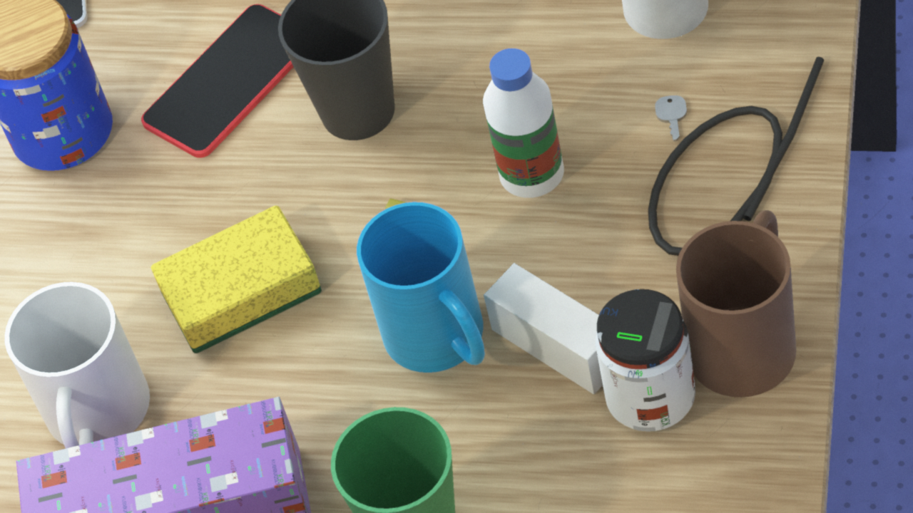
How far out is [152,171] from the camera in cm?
199.1

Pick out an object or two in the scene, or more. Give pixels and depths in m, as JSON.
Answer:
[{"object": "bottle", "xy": [522, 126], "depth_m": 1.851}, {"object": "phone", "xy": [222, 84], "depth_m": 2.022}]

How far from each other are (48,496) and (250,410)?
0.493 feet

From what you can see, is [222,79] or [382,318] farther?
[222,79]

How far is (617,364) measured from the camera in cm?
172.3

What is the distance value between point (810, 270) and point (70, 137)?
1.917 feet

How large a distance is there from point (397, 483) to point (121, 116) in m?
0.447

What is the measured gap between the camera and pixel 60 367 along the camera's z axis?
187.7 centimetres

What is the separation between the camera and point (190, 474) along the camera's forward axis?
68.33 inches

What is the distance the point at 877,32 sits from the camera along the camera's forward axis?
8.428 ft

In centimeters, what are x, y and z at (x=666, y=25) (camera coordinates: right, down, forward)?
(16.5, -18.2, 198.0)

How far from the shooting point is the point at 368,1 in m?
1.933

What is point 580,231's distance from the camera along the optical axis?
74.65 inches

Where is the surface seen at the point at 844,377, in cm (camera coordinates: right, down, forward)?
(39.6, 12.4, 257.0)

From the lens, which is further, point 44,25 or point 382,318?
point 44,25

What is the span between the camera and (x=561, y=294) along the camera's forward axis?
180.9 cm

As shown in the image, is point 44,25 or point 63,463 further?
point 44,25

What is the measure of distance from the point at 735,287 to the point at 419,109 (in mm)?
322
